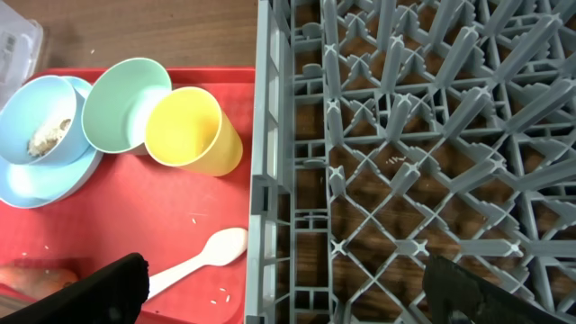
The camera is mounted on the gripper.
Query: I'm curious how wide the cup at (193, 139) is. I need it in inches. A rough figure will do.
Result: Approximately 4 in.
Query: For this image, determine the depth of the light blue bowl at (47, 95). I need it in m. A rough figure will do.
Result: Approximately 0.39 m.
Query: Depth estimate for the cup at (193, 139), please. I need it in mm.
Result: Approximately 316 mm.
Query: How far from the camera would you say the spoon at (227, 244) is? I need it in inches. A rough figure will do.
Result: Approximately 12 in.
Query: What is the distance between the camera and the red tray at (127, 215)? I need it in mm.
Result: Approximately 347 mm.
